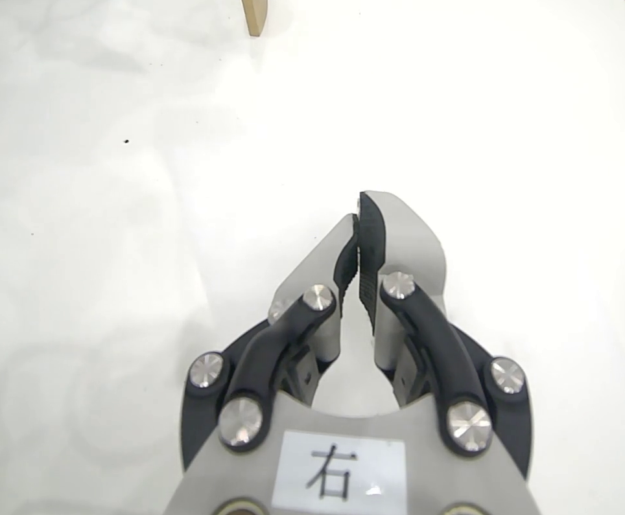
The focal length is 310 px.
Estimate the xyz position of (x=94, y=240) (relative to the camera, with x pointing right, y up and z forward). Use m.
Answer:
(-0.122, 0.010, 0.181)

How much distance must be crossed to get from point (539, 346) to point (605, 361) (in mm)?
45

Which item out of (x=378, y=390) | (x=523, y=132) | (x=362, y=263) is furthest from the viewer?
(x=523, y=132)

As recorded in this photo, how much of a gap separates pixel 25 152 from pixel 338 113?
20.0 centimetres

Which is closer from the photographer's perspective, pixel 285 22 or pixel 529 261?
pixel 529 261

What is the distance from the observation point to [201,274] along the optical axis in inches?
6.98

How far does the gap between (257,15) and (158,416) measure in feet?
0.80

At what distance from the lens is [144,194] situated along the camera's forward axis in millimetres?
185

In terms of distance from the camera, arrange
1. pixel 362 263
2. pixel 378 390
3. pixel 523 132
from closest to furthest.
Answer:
pixel 362 263 → pixel 378 390 → pixel 523 132

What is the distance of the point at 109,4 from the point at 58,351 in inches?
9.37

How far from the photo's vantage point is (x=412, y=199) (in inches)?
7.19

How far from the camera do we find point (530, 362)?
168mm

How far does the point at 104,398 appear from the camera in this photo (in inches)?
6.66

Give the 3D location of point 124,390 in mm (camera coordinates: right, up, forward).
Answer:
(-94, -67, 169)

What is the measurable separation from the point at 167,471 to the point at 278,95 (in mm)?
218

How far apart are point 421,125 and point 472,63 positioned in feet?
0.24

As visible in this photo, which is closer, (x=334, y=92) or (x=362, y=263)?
(x=362, y=263)

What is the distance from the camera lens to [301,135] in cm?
19.0

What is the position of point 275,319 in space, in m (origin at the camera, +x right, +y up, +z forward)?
(-0.009, -0.016, 0.086)

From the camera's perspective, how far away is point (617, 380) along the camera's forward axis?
166mm

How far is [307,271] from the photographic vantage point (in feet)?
0.32

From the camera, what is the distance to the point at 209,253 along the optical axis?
0.587 feet
